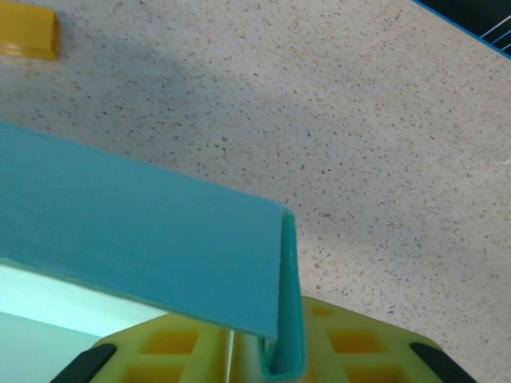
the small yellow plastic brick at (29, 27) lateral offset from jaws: Left: 16.0 cm
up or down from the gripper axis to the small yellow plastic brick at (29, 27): Up
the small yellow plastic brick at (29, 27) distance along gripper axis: 17.4 cm
